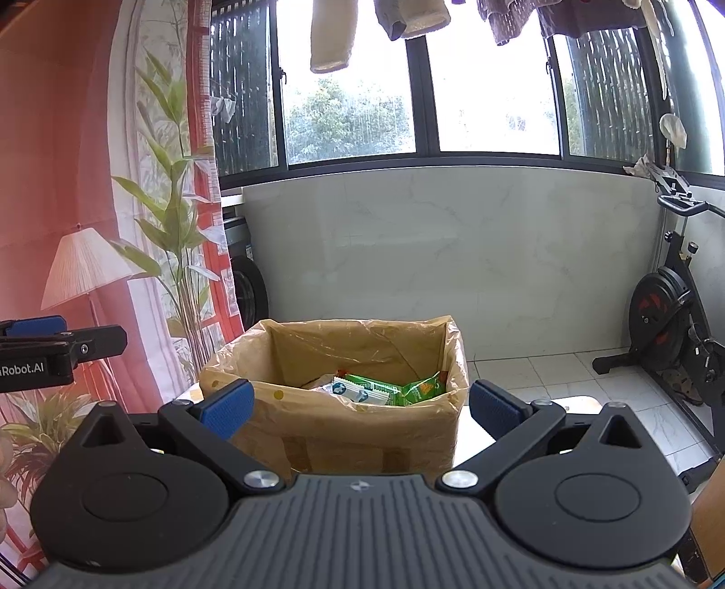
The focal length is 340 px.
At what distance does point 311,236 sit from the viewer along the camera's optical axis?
1.592 m

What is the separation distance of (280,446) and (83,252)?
0.522m

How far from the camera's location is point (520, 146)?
56.80 inches

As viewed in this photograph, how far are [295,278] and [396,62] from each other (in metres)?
1.226

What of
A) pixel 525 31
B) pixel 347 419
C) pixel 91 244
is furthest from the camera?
pixel 525 31

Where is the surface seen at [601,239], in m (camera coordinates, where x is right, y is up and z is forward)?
(1.203, 0.315, 1.384)

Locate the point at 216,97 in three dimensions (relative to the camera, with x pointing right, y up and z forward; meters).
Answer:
(-0.771, 1.085, 1.436)

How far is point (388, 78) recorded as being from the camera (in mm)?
1426

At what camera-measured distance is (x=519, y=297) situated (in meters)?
1.564

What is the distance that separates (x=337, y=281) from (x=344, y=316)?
0.601 ft

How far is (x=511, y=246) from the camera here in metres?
1.482

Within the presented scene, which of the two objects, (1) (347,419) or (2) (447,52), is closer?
(1) (347,419)

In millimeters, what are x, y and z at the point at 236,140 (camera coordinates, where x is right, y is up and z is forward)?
(-707, 910, 1665)

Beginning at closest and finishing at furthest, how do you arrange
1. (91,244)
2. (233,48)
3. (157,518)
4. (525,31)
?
(157,518) < (91,244) < (525,31) < (233,48)

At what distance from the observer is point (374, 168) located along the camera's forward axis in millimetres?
1542

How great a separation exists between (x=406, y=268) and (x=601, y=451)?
61.15 inches

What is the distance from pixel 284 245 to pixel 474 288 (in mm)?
948

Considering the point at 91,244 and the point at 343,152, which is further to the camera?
the point at 343,152

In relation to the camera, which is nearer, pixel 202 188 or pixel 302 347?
pixel 302 347

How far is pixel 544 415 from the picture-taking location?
7.9 centimetres

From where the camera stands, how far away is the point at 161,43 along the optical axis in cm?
55.6

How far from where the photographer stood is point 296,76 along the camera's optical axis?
1463mm

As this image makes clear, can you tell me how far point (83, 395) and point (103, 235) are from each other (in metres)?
0.316
